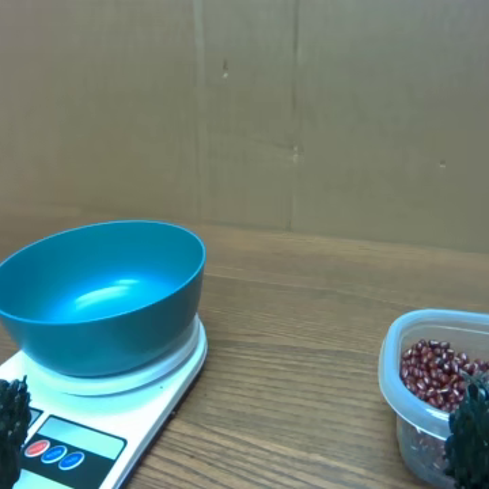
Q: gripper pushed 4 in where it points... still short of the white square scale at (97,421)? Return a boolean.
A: True
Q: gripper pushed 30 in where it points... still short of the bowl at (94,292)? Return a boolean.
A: False
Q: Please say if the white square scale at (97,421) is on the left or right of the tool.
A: Left
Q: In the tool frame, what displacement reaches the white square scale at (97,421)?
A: Left: 4.1 in, then down: 6.7 in, then forward: 6.1 in
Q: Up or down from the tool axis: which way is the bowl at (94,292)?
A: Down
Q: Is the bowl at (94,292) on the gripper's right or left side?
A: Left
